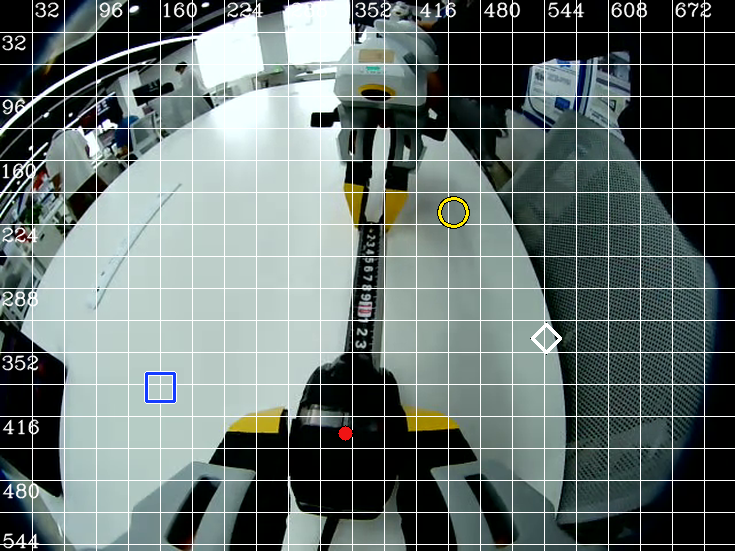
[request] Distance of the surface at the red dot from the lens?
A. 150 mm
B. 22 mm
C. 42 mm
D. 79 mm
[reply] D.
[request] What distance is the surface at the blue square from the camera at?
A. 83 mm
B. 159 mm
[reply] B.
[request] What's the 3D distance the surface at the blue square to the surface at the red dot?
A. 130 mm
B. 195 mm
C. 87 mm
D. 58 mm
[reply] B.
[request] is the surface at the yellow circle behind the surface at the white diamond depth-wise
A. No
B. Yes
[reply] B.
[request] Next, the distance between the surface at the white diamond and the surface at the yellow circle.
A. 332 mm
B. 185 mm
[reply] B.
